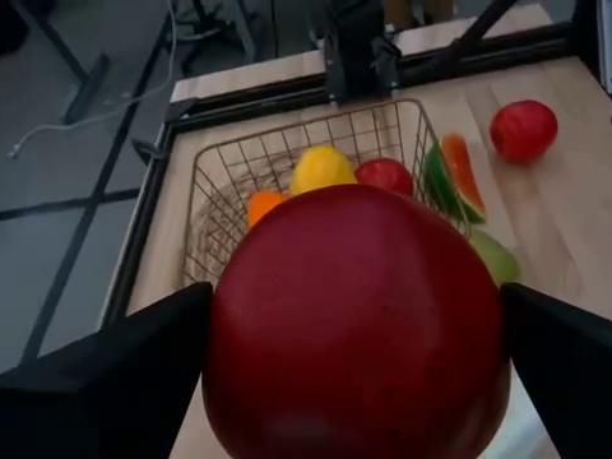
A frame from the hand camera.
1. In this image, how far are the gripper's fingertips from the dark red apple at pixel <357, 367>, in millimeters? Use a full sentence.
Right now, the dark red apple at pixel <357, 367> is 33 mm from the gripper tips.
